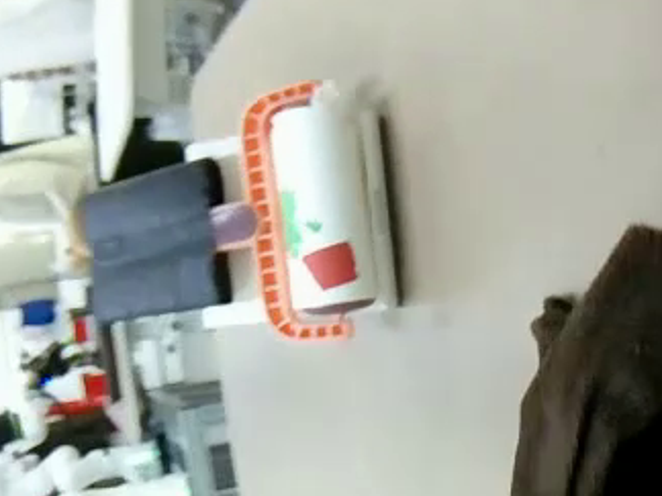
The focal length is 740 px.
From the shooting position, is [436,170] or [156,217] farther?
[156,217]

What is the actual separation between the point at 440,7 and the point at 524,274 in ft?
0.45

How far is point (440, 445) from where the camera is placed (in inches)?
14.56

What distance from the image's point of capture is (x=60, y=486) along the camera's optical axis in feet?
7.12

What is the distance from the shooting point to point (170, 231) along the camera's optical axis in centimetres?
41.0

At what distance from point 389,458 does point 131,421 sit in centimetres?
186.7

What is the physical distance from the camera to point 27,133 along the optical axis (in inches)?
186.19

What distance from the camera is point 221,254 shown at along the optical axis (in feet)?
1.36

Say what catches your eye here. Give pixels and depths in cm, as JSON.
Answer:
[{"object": "cloth", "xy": [638, 466], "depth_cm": 19.6}]

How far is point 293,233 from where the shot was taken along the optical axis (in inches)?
14.95

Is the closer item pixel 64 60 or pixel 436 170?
pixel 436 170

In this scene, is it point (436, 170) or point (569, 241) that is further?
point (436, 170)

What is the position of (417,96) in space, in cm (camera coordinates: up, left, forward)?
(7.6, -4.2, 36.4)

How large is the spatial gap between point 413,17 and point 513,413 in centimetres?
20.0

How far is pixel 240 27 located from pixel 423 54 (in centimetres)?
33.7

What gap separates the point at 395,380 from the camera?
1.354 feet

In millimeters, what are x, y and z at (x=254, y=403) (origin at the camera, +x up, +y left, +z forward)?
(-151, 77, 722)

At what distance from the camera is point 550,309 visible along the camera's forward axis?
0.869ft
